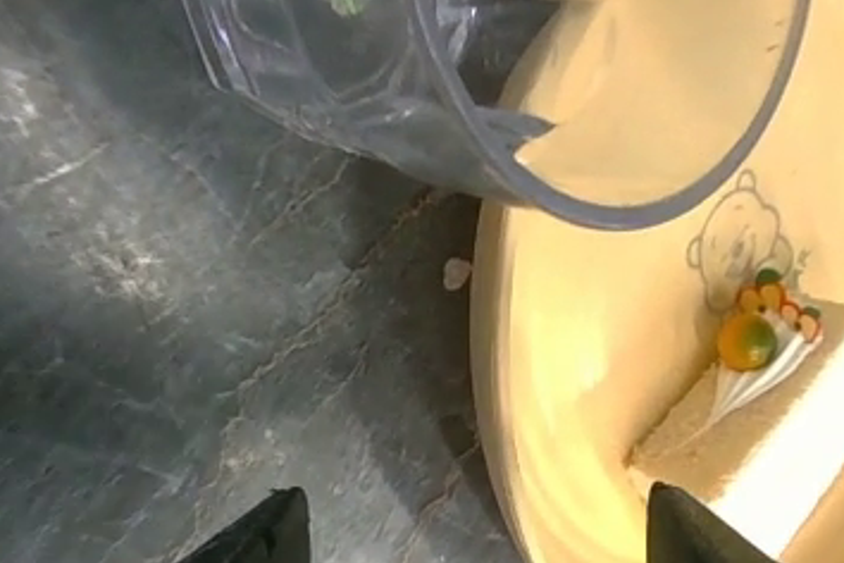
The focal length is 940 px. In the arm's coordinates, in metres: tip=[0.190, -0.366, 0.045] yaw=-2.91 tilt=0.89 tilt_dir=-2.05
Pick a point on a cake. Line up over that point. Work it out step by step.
Cake: pixel (773, 421)
Going straight down, the gripper lands at: (350, 460)
Offset right in the image ≈ 0.091 m
Offset up in the image ≈ -0.001 m
Image right, in the arm's axes = (cos(yaw), sin(yaw)) = (cos(-2.91), sin(-2.91)) = (-0.973, -0.230)
Image up, in the arm's axes = (-sin(yaw), cos(yaw)) = (0.230, -0.973)
Move = offset right · image right + offset up · image up = 0.091 · (-0.973, -0.230) + (-0.001) · (0.230, -0.973) = (-0.089, -0.020) m
Goal = tip + move = (0.190, -0.366) + (-0.089, -0.020) = (0.101, -0.386) m
Distance to move = √((-0.089)² + (-0.020)²) = 0.091 m
Lined up to begin with (within 0.02 m)? 0.091 ≥ 0.02, so no
